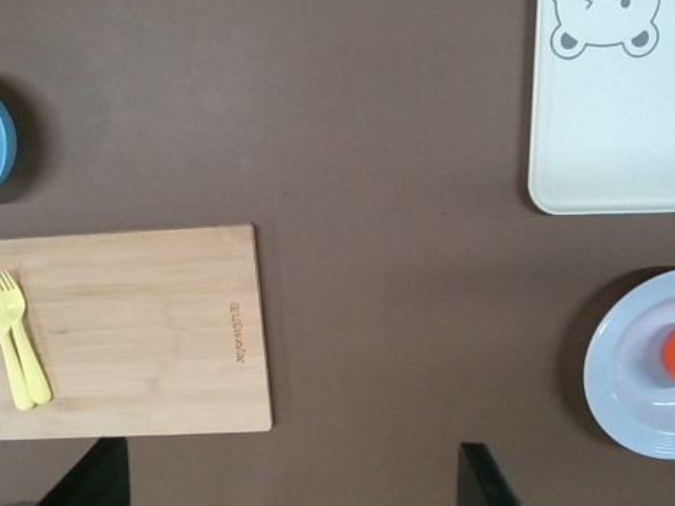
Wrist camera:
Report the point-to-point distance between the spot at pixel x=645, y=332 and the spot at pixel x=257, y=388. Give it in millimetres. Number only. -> 427
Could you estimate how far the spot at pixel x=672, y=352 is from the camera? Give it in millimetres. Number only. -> 579
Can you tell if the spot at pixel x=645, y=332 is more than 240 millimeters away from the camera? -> Yep
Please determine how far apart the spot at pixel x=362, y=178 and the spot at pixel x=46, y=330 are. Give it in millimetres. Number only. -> 387
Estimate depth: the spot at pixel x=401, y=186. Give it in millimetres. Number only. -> 586
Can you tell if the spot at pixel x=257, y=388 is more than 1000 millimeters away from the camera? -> Nope
